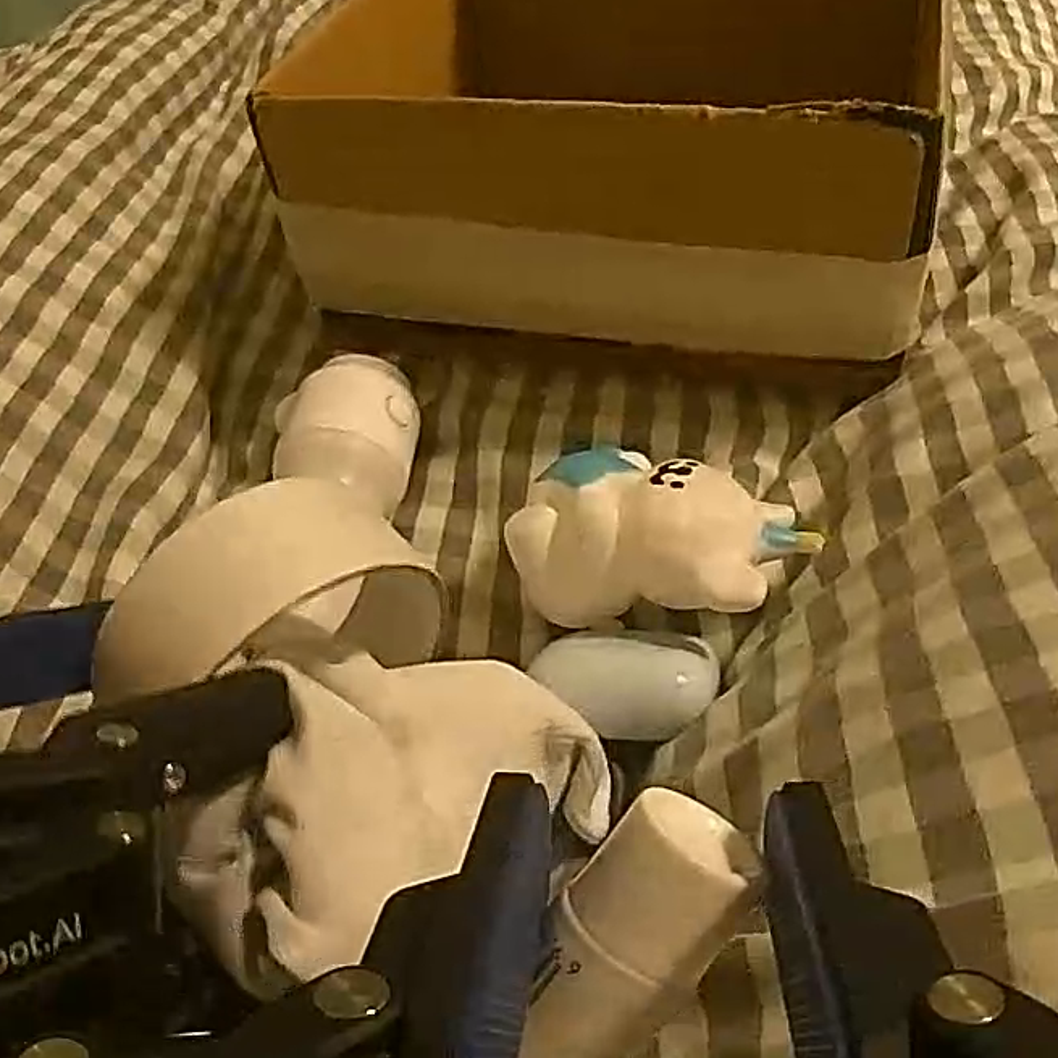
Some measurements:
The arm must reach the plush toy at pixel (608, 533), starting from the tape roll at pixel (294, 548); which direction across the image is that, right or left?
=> right
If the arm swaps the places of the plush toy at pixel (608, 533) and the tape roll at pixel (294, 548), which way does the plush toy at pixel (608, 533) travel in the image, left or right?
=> left
